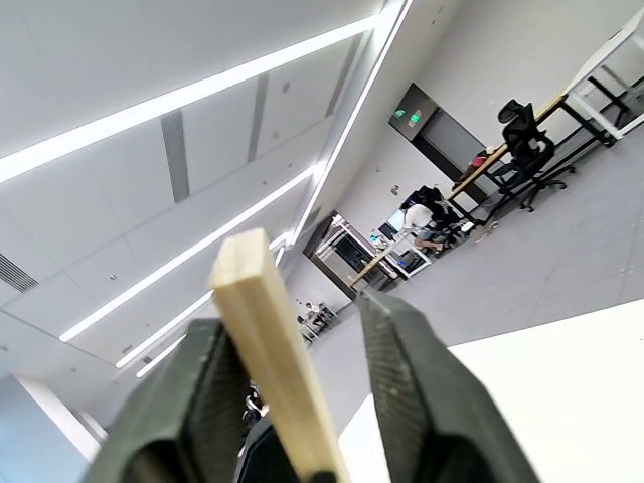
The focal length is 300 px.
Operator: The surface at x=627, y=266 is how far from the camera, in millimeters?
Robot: 1477
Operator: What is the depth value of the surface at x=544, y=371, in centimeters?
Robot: 41.4
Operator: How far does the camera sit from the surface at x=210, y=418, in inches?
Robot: 2.5
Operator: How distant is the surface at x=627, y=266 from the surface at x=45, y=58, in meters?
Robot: 2.994
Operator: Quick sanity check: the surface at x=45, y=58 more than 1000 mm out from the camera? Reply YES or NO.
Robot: YES
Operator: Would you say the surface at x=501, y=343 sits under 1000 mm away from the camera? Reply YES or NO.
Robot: YES
